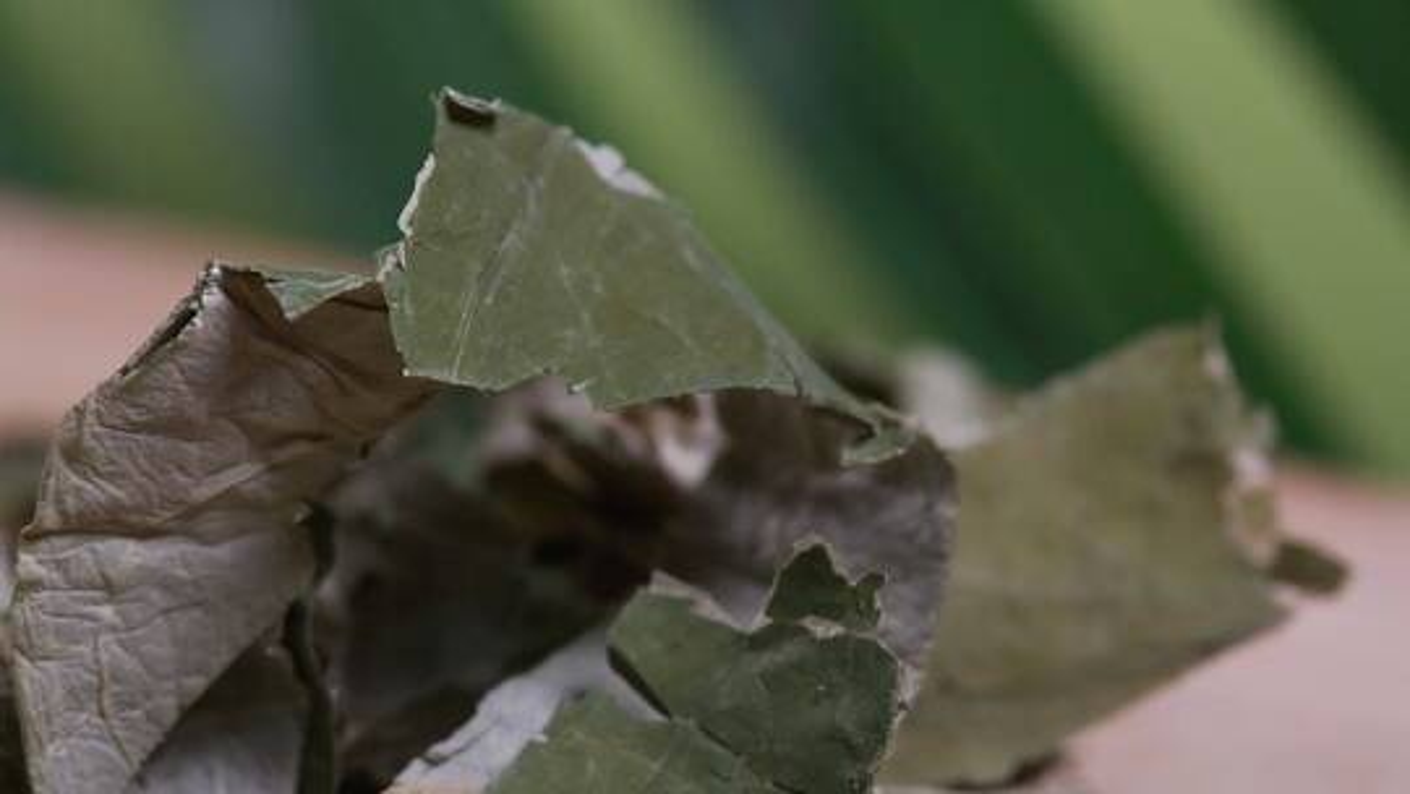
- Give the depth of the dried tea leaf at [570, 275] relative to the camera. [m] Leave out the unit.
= 0.143
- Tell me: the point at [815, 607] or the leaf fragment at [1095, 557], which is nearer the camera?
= point at [815, 607]
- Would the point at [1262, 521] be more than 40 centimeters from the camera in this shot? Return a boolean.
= False
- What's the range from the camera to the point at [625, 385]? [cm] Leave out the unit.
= 14.0
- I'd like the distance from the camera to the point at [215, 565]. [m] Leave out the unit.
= 0.143
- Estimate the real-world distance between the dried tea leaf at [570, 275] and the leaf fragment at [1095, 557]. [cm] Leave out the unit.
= 4.9
